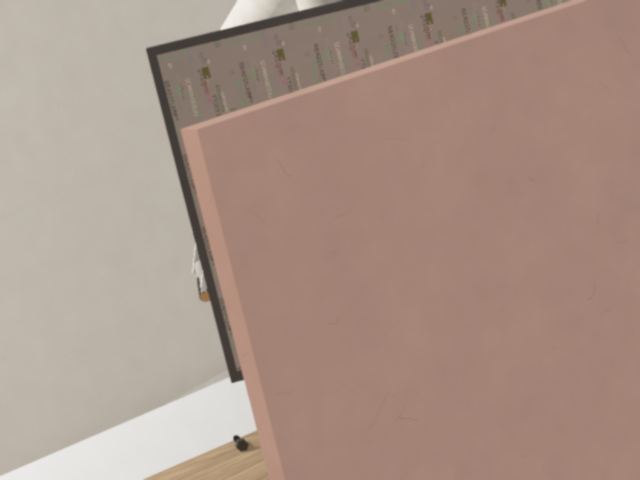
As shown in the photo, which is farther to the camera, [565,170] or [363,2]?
[363,2]

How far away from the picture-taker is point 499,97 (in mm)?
1084

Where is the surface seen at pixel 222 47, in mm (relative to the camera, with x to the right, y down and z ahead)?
(-96, -189, 1573)

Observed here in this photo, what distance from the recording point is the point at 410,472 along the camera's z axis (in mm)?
1062

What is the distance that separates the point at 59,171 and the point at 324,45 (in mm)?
2843

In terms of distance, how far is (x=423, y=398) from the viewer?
1064 mm

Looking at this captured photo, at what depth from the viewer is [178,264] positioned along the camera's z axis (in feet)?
15.245

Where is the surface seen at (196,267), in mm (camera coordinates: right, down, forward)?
(-166, 37, 2145)

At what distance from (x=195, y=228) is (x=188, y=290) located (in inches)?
121.29

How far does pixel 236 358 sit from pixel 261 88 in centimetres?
27.8

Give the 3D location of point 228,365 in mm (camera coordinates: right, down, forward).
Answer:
(-94, 129, 1642)

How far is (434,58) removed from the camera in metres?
1.050

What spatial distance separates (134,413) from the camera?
4.520 m

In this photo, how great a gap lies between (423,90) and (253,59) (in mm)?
554

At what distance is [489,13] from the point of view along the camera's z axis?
5.227 ft

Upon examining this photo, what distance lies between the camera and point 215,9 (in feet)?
15.627

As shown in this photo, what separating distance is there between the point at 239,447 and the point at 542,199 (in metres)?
0.693

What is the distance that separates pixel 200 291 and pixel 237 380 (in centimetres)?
47.3

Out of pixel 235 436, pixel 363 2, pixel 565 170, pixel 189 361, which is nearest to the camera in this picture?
pixel 565 170

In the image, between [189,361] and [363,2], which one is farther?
[189,361]

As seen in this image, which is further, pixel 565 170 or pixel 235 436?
pixel 235 436

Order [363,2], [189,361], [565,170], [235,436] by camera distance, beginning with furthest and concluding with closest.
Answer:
1. [189,361]
2. [235,436]
3. [363,2]
4. [565,170]

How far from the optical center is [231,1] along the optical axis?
4.812m
